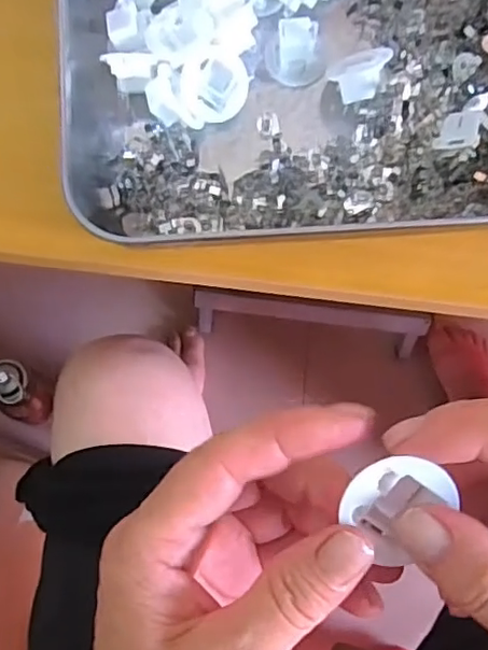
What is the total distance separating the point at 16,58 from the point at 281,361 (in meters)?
0.504

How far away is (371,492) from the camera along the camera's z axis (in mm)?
165

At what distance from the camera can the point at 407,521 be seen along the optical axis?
160mm

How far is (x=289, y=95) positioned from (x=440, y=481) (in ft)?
0.814

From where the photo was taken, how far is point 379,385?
2.668 feet

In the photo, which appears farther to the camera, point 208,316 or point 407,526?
point 208,316

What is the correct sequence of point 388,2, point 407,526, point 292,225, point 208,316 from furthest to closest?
point 208,316
point 388,2
point 292,225
point 407,526

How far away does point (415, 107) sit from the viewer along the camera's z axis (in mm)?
347

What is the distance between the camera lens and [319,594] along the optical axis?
0.159m

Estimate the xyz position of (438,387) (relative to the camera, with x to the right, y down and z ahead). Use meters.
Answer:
(0.251, 0.085, 0.793)

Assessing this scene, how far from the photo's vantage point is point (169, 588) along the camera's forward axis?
166mm

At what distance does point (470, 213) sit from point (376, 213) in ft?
0.153

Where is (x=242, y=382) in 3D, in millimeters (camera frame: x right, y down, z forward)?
(-1, 81, 823)

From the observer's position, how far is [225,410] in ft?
2.685

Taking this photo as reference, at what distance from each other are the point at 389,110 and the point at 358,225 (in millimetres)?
71

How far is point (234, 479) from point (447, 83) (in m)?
0.265

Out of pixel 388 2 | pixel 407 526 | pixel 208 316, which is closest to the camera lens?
pixel 407 526

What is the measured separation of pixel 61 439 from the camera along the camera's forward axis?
37.1 centimetres

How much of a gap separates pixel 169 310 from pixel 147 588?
2.207ft

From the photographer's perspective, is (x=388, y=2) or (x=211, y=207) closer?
(x=211, y=207)

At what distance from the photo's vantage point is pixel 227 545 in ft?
0.657

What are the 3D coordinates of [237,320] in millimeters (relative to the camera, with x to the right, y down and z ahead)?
(-8, -1, 813)

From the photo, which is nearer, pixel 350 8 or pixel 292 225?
pixel 292 225
